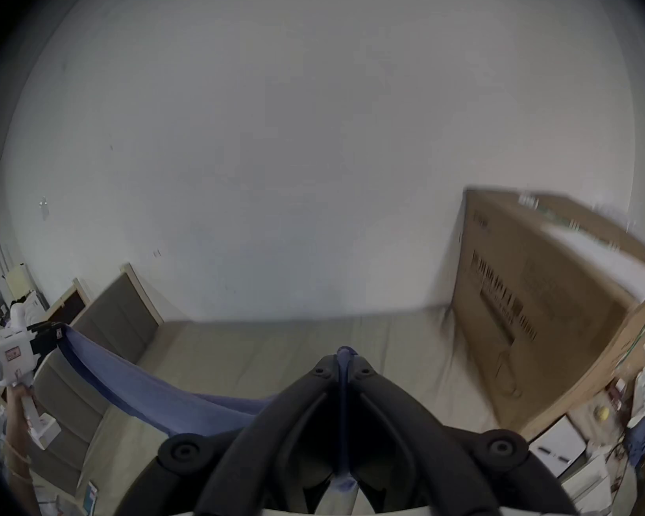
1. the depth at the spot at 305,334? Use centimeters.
82 centimeters, roughly.
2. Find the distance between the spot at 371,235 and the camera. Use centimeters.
72 centimeters.
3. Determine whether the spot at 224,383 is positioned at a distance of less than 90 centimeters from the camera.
Yes
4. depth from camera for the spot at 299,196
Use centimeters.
Looks like 68 centimeters.
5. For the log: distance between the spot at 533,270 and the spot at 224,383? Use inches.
They're about 37 inches apart.
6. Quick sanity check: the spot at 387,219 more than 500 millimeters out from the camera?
Yes
